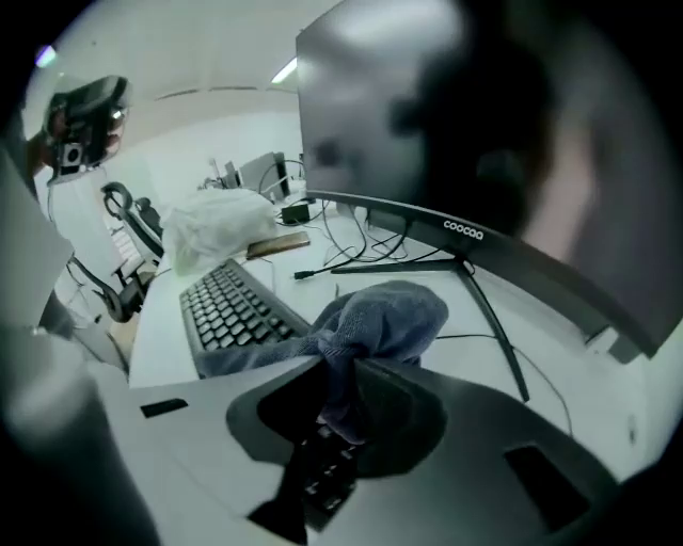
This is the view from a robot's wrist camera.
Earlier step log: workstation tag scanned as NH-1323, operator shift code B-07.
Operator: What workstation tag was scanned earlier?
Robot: The workstation tag scanned was NH-1323.
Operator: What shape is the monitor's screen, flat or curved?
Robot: The screen looks curved, though the wide lens may exaggerate it.
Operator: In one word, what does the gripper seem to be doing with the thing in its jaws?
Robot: Holding
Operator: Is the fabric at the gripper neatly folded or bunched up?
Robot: Bunched up
Operator: Between the keyboard located at x=228, y=305 and point x=340, y=259, how far is it in millimeters? Return JSON.
Robot: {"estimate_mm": 208}
